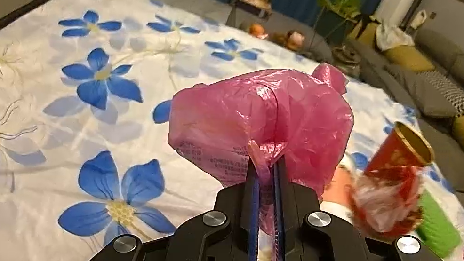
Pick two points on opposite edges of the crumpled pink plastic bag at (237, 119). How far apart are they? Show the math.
True span ≈ 8.2 cm
Endpoints: (170, 111), (350, 134)
Span in pixels = √((350 − 170)² + (134 − 111)²) = 181 px
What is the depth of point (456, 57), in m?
2.21
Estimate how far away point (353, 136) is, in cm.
44.1
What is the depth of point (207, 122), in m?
0.12
